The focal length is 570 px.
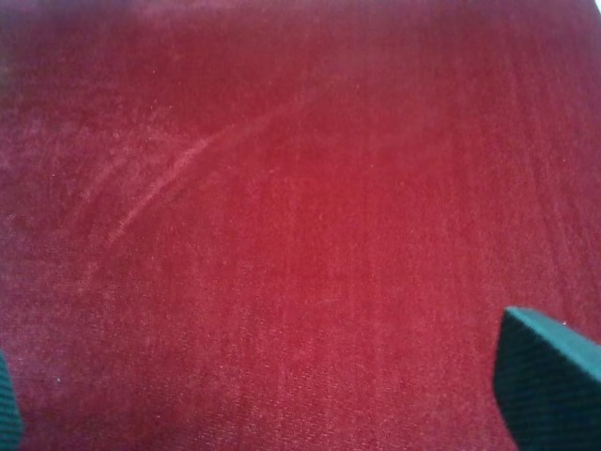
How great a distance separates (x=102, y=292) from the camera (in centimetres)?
40.4

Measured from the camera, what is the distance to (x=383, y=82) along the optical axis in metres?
0.525

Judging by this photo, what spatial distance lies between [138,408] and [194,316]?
68mm

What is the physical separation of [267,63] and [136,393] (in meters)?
0.319

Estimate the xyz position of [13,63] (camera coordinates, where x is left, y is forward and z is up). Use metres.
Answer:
(0.270, 0.537, 0.161)

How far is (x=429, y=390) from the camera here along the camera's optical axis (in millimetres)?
371

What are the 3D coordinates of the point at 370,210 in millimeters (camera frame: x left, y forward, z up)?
(-50, 446, 21)

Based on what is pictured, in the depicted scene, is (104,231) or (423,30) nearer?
(104,231)

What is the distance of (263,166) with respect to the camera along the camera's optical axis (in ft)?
1.540

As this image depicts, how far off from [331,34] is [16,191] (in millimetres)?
316

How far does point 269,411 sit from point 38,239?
0.710ft

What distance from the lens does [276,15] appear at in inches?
22.65

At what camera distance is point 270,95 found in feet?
1.692

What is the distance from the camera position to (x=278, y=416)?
1.172ft

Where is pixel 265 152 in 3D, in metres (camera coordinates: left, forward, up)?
(0.034, 0.479, 0.071)

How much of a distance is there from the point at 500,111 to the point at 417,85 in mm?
76

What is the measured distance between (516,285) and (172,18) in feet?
1.346

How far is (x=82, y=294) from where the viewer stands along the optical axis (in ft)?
1.324

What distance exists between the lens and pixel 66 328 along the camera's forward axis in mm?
390

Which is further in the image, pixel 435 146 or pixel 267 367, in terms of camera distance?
pixel 435 146

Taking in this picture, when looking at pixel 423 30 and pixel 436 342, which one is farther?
pixel 423 30
